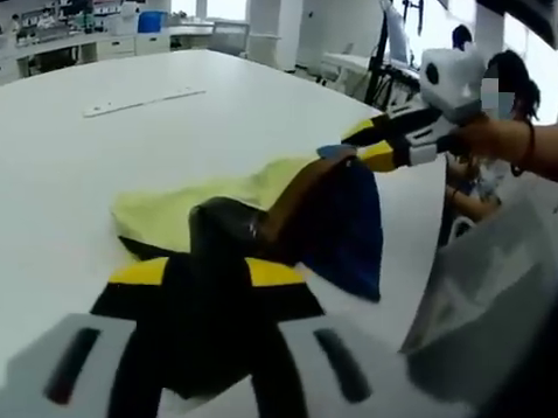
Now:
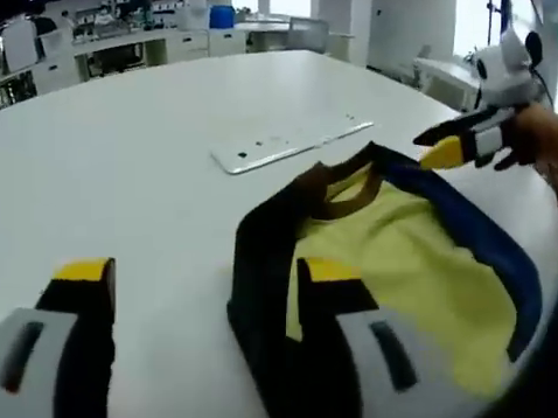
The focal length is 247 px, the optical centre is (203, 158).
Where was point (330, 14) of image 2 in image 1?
[259, 17]
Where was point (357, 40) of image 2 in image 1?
[284, 41]
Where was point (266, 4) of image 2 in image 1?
[204, 7]
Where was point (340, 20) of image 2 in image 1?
[268, 22]
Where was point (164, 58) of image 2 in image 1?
[94, 59]
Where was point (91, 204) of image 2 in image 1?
[17, 136]
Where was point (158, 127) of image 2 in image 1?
[60, 102]
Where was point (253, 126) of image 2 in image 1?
[115, 97]
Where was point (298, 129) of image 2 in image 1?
[143, 97]
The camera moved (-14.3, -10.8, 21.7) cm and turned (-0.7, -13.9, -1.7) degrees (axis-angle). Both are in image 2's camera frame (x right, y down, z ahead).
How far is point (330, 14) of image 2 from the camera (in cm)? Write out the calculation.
Match in image 1: (259, 17)
Lens distortion: too large to triangulate
Depth ≈ 334.5 cm
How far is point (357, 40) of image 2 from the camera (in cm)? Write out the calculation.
Match in image 1: (284, 41)
Lens distortion: too large to triangulate
Depth ≈ 323.9 cm
